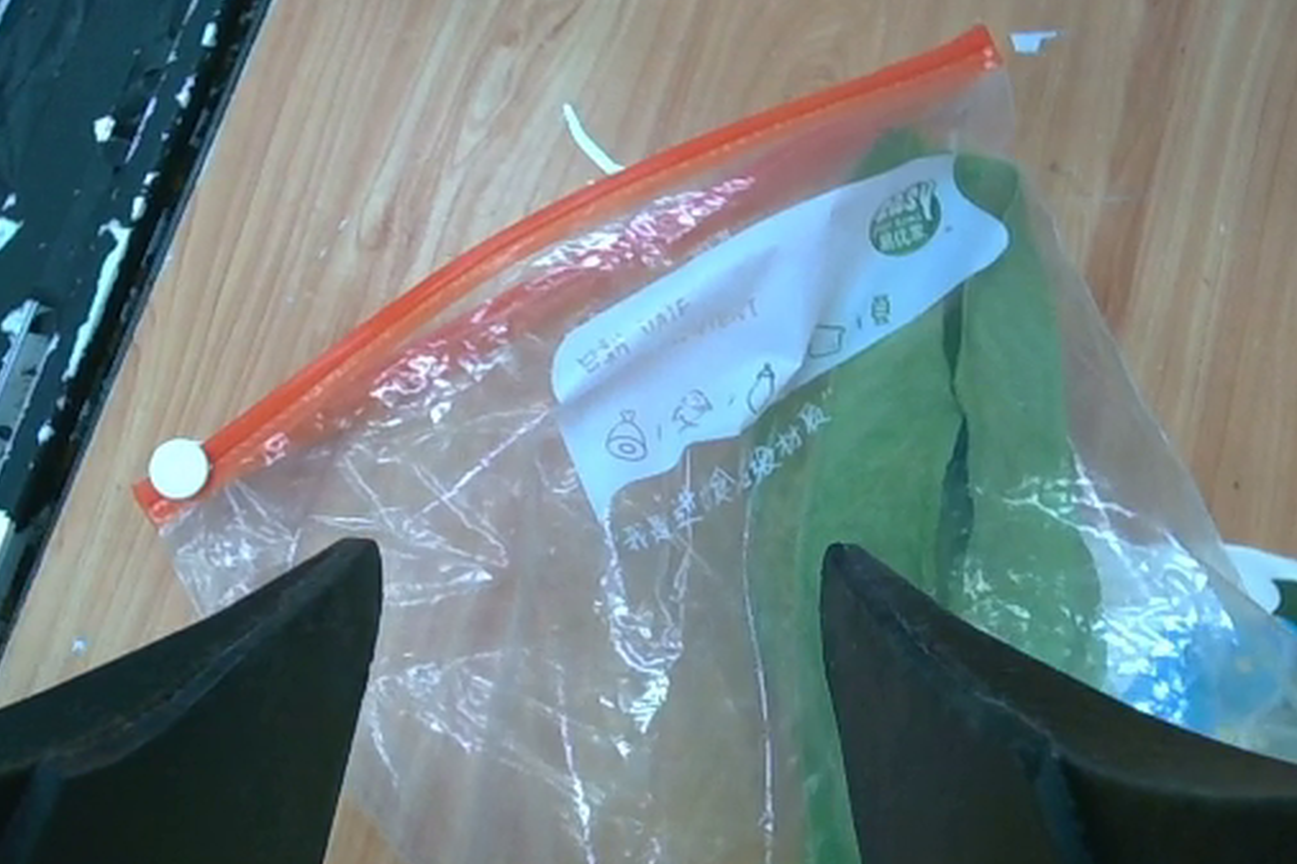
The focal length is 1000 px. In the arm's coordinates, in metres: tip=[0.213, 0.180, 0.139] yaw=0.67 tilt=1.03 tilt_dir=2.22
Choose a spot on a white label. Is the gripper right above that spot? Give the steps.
White label: pixel (677, 367)
Where the gripper would land: (596, 584)
Gap right in the image ≈ 0.019 m
Gap up in the image ≈ 0.051 m
Image right, in the arm's axes = (cos(yaw), sin(yaw)) = (cos(0.67), sin(0.67)) = (0.784, 0.621)
Image up, in the arm's axes = (-sin(yaw), cos(yaw)) = (-0.621, 0.784)
Move = gap right · image right + gap up · image up = 0.019 · (0.784, 0.621) + 0.051 · (-0.621, 0.784) = (-0.017, 0.052) m
Goal = tip + move = (0.213, 0.180) + (-0.017, 0.052) = (0.196, 0.232) m
Distance to move = √((-0.017)² + 0.052²) = 0.055 m
Lined up (within 0.02 m)? 0.055 ≥ 0.02, so no
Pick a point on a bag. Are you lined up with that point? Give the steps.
Bag: pixel (808, 332)
Where the gripper would land: (596, 584)
Gap right in the image ≈ 0.051 m
Gap up in the image ≈ 0.061 m
Image right, in the arm's axes = (cos(yaw), sin(yaw)) = (cos(0.67), sin(0.67)) = (0.784, 0.621)
Image up, in the arm's axes = (-sin(yaw), cos(yaw)) = (-0.621, 0.784)
Move = gap right · image right + gap up · image up = 0.051 · (0.784, 0.621) + 0.061 · (-0.621, 0.784) = (0.002, 0.079) m
Goal = tip + move = (0.213, 0.180) + (0.002, 0.079) = (0.215, 0.259) m
Distance to move = √(0.002² + 0.079²) = 0.079 m
Lined up (within 0.02 m)? 0.079 ≥ 0.02, so no
